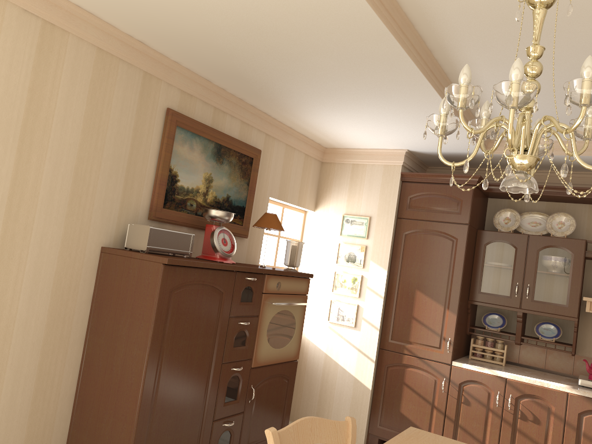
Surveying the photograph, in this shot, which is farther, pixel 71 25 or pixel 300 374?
pixel 300 374

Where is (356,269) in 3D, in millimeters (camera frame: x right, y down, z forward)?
(529, 412, 4485)

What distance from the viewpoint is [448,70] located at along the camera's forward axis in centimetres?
286

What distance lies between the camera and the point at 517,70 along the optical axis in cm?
121

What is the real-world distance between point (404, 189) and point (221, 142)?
171 cm

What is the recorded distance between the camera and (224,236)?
321cm

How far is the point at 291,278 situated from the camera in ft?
11.8

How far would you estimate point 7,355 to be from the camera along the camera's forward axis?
7.89 ft

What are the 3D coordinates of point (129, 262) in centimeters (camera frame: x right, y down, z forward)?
(-87, 21, 267)

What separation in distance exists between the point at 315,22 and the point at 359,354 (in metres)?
2.92

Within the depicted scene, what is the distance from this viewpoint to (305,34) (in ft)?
8.03

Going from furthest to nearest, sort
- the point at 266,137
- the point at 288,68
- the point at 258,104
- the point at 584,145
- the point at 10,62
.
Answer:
1. the point at 266,137
2. the point at 258,104
3. the point at 288,68
4. the point at 10,62
5. the point at 584,145

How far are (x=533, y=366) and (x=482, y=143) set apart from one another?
3295 millimetres

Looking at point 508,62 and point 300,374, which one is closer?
point 508,62

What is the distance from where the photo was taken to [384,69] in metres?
2.71

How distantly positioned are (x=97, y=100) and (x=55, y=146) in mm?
352

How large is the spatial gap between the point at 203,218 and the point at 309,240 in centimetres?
154

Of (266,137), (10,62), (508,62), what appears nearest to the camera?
(10,62)

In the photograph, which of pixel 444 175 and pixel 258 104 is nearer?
pixel 258 104

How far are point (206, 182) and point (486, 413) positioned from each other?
267 cm

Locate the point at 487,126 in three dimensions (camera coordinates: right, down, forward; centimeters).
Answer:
(52, -26, 138)

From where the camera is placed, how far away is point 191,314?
2.75m

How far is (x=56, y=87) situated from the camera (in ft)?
8.19
